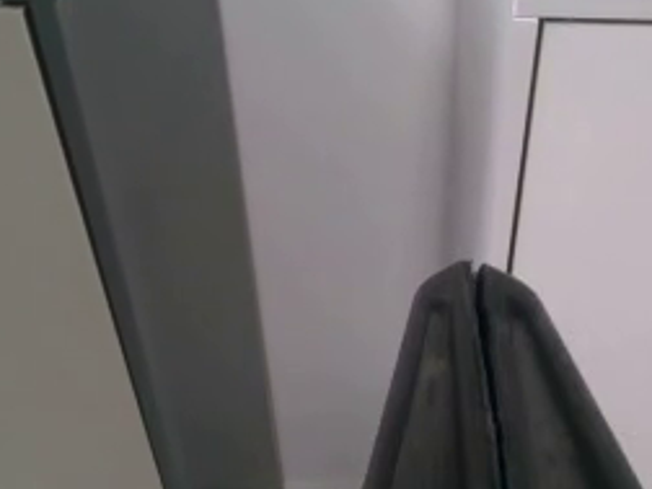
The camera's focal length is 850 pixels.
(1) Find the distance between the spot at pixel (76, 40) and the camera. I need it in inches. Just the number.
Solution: 13.3
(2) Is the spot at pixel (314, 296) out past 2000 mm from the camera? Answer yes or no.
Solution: No
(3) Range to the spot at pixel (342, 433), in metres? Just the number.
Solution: 0.792
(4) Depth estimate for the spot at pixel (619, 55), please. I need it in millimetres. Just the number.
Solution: 320
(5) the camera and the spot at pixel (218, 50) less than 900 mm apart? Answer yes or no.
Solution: Yes
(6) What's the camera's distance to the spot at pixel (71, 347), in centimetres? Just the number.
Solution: 41.3
